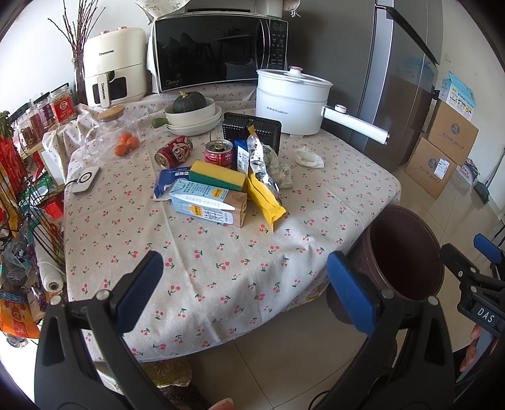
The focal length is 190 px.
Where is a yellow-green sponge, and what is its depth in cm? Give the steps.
Location: (204, 172)
Edge pixels: (190, 169), (246, 182)
Size in pixels = √((246 − 190)² + (182 − 169)²) = 57 px
Physical size ≈ 9.0 cm
Depth = focal length × physical size ÷ size in pixels = 190 × 9.0 ÷ 57 = 30.0 cm
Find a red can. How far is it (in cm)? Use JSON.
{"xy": [176, 151], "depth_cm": 39.9}
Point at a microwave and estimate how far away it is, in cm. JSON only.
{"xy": [199, 47], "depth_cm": 44.3}
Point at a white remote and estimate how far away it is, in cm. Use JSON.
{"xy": [83, 187], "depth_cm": 33.8}
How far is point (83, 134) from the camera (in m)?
0.454
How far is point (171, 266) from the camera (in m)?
0.249
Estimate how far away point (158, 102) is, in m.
0.534
